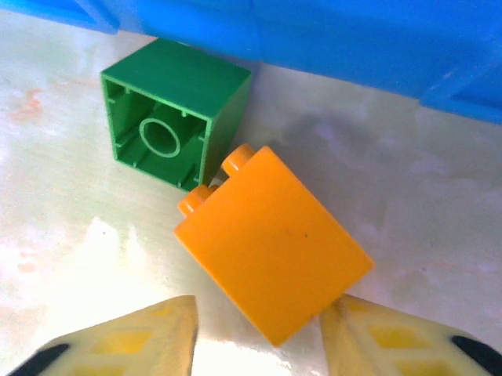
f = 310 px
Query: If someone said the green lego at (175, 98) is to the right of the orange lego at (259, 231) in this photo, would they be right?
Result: No
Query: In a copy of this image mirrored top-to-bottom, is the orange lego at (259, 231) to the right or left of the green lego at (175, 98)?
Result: Right
